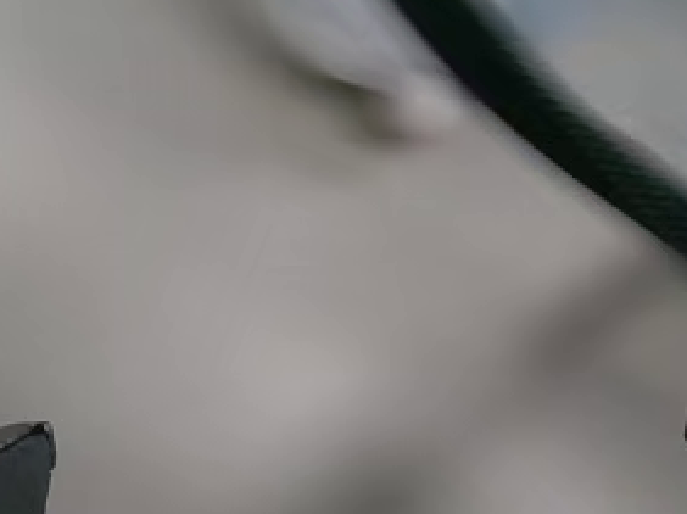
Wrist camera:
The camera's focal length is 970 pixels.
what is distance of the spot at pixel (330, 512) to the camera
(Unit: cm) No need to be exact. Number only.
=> 15
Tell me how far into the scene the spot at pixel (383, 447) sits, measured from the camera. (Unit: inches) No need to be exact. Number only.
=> 6
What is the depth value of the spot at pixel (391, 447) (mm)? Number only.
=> 156
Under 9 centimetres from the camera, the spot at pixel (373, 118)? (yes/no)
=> no
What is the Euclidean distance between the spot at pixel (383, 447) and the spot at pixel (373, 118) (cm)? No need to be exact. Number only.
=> 7
